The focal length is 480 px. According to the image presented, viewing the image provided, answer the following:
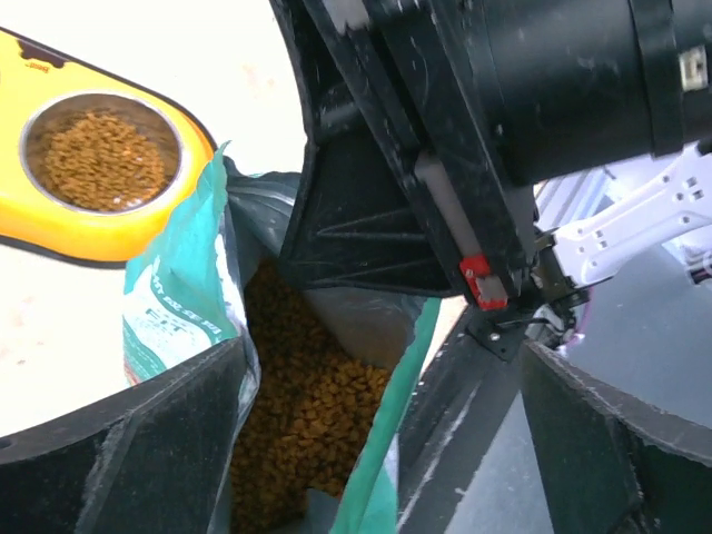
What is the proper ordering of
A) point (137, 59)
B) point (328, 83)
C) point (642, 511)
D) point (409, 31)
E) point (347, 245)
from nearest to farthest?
point (642, 511), point (409, 31), point (328, 83), point (347, 245), point (137, 59)

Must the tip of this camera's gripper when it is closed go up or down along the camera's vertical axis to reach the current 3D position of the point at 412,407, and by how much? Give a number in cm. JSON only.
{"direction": "down", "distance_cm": 13.4}

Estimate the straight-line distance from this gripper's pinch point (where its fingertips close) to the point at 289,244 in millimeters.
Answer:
53

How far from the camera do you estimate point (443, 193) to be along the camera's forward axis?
114 millimetres

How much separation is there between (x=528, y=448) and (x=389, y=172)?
52.3cm

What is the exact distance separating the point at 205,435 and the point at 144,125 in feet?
1.620

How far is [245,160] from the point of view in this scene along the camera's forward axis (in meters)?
0.580

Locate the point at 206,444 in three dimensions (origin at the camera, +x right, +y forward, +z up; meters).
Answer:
(-0.036, 0.119, -0.043)

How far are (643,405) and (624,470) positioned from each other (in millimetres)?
23

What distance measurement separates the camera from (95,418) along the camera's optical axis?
3.50 inches

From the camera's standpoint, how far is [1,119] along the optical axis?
18.55 inches

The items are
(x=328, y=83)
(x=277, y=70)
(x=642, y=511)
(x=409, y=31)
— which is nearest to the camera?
(x=642, y=511)

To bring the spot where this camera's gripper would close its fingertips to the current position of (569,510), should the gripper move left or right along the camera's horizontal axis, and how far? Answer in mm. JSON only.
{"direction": "right", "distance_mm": 37}

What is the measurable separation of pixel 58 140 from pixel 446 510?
55.0 cm

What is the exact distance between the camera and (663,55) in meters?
0.084

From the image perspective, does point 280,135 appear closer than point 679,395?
Yes

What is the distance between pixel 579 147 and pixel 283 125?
0.545m

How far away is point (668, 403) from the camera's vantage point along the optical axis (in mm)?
635

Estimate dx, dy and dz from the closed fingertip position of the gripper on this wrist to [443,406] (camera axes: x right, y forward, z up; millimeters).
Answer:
(93, 396, -136)

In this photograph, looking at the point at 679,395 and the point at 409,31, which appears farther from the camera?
the point at 679,395

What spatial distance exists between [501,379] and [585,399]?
511mm

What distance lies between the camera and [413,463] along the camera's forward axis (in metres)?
0.514

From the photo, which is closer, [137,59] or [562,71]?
[562,71]

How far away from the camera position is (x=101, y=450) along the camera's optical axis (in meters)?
0.079

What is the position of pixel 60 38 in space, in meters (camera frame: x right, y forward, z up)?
(-0.323, 0.563, 0.252)

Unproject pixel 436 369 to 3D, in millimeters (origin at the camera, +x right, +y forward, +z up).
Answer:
(96, 558, -122)

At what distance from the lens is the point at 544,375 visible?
0.376 feet
